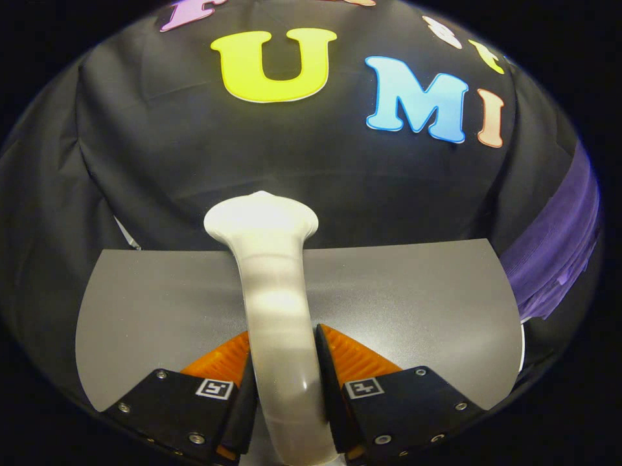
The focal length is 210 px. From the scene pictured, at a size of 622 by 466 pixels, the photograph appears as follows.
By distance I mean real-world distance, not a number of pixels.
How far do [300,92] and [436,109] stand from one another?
0.401 meters

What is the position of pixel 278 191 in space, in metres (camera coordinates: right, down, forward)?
(-0.097, -0.145, 0.624)

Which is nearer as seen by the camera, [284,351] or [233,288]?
[284,351]

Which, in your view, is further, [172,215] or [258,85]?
[172,215]

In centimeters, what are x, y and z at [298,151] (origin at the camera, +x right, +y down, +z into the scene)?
(-3.0, -26.0, 54.7)

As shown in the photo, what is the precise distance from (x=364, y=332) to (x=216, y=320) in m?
0.121

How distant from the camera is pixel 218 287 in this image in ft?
0.550

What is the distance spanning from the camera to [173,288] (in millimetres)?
161

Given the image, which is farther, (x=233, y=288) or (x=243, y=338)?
(x=233, y=288)

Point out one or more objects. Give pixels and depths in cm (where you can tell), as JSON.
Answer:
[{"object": "white garment steamer", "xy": [271, 285]}, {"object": "purple garment", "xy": [556, 246]}, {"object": "black cloth wall", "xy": [161, 162], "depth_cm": 46.0}, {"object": "grey tabletop", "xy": [400, 304], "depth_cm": 17.0}]

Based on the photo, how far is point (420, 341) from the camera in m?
0.144

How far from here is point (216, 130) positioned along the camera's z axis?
45.5cm

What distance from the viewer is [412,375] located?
0.064 m

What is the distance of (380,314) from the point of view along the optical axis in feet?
0.534

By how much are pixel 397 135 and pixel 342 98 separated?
20.2 centimetres

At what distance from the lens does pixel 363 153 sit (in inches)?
22.53

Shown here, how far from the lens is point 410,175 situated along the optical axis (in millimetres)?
627

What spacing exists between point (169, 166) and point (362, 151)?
0.559 meters
